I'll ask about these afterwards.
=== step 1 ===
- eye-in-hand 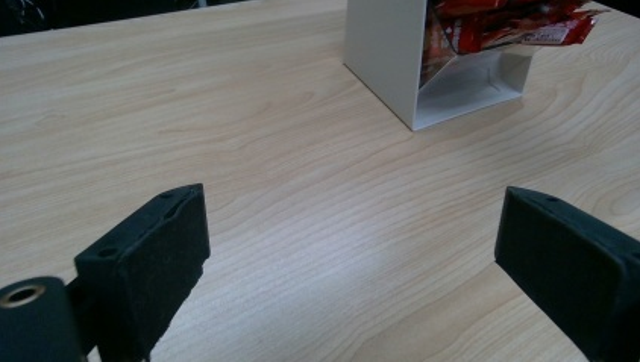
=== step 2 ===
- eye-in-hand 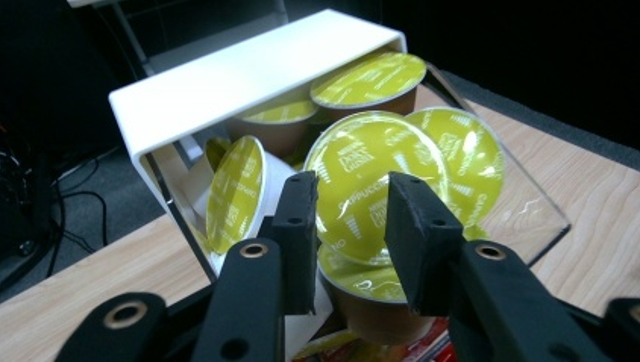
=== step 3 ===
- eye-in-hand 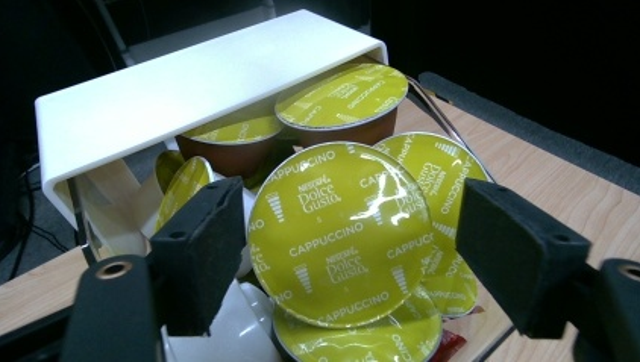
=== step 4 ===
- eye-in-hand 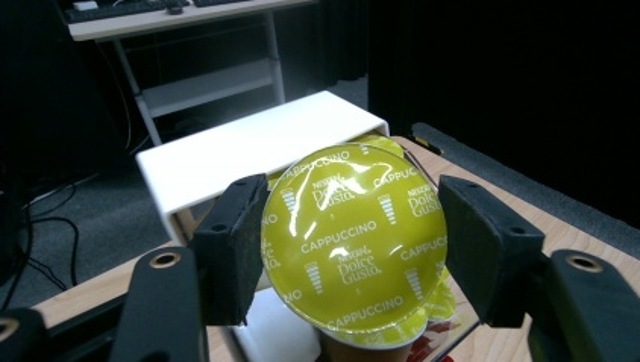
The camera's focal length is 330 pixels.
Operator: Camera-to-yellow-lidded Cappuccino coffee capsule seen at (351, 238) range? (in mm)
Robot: 82
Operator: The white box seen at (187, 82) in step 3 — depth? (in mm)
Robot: 134
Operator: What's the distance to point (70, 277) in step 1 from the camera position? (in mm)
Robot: 188
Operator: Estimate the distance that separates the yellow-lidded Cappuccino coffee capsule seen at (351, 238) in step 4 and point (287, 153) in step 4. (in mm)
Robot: 108
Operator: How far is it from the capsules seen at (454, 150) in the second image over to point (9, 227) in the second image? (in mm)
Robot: 1593
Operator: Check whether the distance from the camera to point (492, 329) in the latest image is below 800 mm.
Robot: yes
